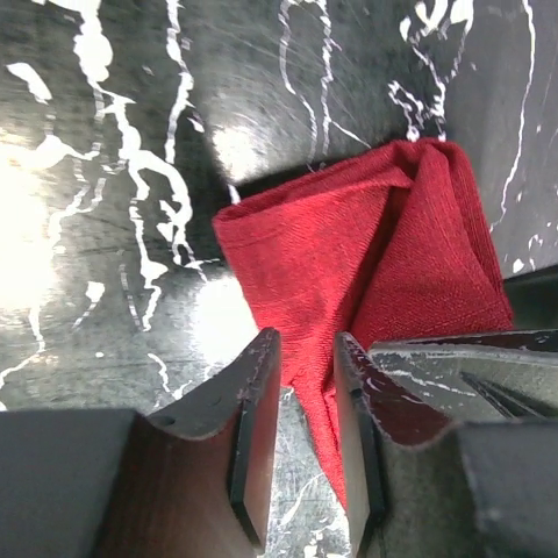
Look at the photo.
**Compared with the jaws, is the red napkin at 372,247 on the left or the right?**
Right, I think.

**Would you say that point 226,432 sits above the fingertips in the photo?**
Nope.

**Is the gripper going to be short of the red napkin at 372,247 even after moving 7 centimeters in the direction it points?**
nope

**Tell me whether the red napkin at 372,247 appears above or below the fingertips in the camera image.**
The red napkin at 372,247 appears above the fingertips in the camera image.

